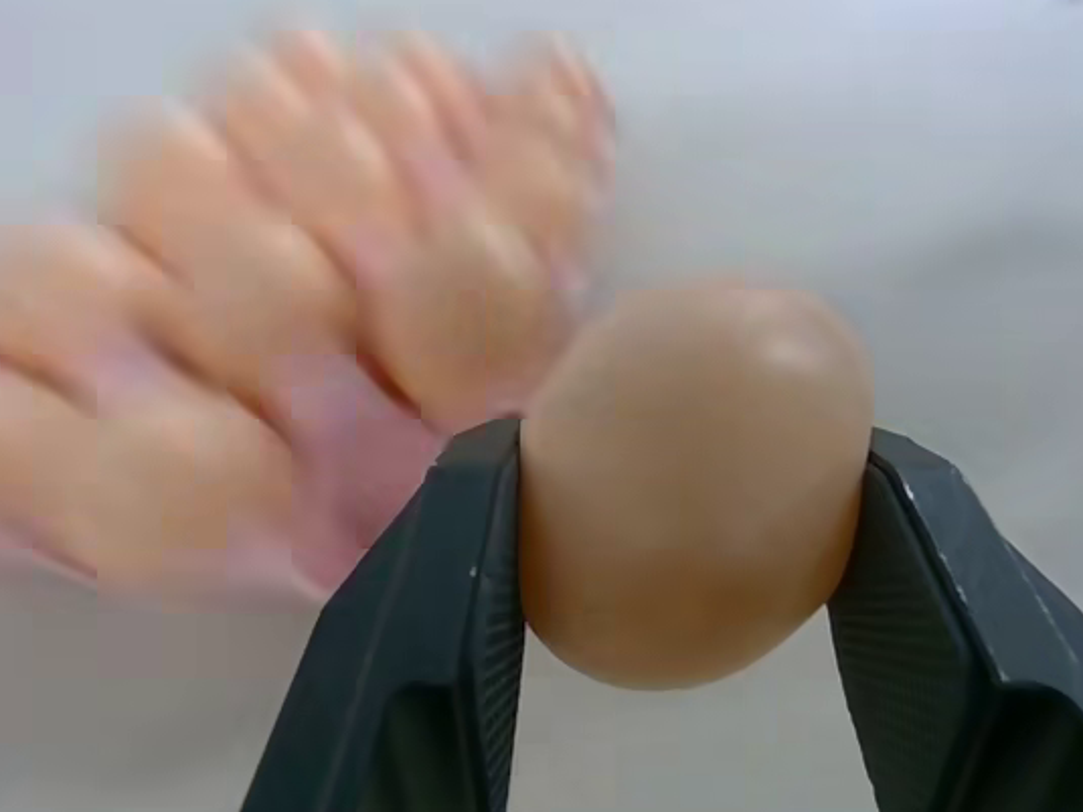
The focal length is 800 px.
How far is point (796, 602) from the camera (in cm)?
8.0
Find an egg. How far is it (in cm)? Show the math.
Pixel: (699, 432)
Edge pixels: (692, 684), (698, 283)
Size in pixels = √((698 − 692)² + (684 − 283)²) = 401 px
Actual size ≈ 4.1 cm
Distance = focal length × actual size / size in pixels = 800 × 4.1 / 401 = 8.2 cm
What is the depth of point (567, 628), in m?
0.08
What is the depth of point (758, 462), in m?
0.08
